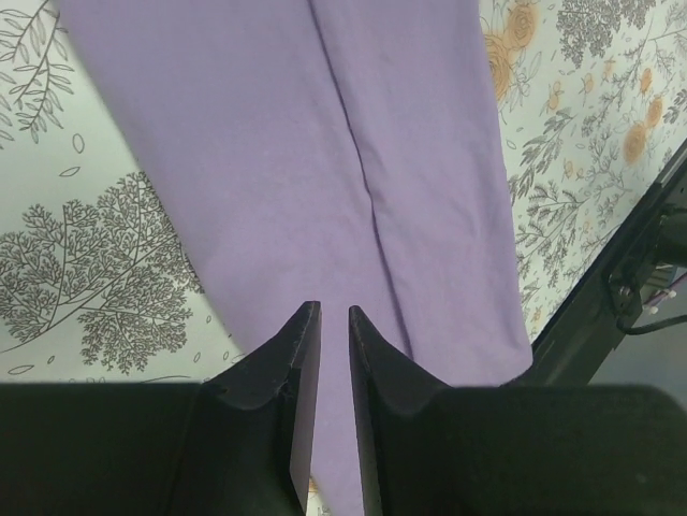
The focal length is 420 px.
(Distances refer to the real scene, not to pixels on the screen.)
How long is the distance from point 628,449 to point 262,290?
21.0 cm

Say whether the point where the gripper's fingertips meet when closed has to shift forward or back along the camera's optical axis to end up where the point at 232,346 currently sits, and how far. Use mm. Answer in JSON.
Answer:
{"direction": "forward", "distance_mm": 80}

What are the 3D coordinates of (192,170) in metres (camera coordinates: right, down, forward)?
(-0.067, -0.043, 0.197)

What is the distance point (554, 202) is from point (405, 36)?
201 mm

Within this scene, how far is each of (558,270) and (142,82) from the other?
0.36 m

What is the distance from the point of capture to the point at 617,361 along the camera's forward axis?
501 millimetres

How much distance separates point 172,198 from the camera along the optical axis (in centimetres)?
19.5

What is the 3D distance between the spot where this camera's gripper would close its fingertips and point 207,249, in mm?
90

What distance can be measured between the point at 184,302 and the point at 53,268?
58mm

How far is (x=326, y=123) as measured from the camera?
227 mm

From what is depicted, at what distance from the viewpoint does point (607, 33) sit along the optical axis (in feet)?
1.10

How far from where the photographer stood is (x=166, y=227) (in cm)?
19.7

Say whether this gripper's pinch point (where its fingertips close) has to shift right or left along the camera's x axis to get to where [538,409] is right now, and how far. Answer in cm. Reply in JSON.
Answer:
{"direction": "right", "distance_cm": 1.7}

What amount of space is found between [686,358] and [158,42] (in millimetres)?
723

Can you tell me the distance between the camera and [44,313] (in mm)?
179

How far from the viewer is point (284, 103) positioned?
0.696 feet

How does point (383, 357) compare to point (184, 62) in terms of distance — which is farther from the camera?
point (184, 62)

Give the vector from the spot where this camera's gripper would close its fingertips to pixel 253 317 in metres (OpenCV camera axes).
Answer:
(-0.043, 0.013, 0.083)

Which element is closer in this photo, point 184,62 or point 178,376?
point 184,62

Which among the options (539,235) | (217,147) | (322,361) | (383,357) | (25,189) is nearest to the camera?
(383,357)

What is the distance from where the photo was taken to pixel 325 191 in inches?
9.32

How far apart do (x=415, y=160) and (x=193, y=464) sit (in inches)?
9.93

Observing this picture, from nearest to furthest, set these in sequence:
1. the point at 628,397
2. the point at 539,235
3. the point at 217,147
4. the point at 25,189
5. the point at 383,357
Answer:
the point at 628,397 < the point at 383,357 < the point at 25,189 < the point at 217,147 < the point at 539,235

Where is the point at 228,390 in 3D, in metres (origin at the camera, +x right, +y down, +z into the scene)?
(-0.019, 0.022, 0.073)

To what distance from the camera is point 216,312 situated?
220 millimetres

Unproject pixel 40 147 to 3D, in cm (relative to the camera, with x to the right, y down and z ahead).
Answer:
(-11.7, -4.5, 16.5)

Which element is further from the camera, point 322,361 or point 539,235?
point 539,235
